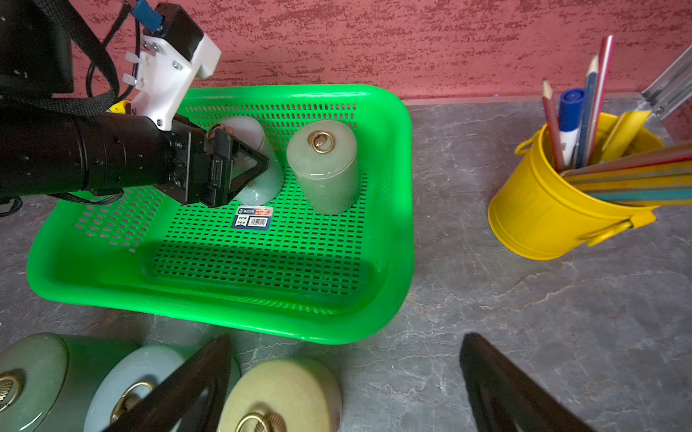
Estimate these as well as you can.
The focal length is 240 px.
<question>To line the hand up with the grey-green canister at x=323, y=168, how far left or right, and how far up or down?
Options: right: 20 mm / up: 12 mm | left: 20 mm / up: 12 mm</question>
<answer>left: 20 mm / up: 12 mm</answer>
<question>How far should the end effector advance along its axis to be level with the grey-green canister at x=323, y=168?
Options: 183 mm | 94 mm</question>
<answer>183 mm</answer>
<question>Relative to my fingertips, how far to the side is the pale grey-blue tea canister at x=262, y=185?
Options: right: 104 mm | left: 104 mm</question>
<answer>left: 104 mm</answer>
<question>How far away along the pointing direction is the pale grey-blue tea canister at x=262, y=185 from the gripper fingertips?
Options: 231 mm | 50 mm | 107 mm | 496 mm</question>
<answer>231 mm</answer>
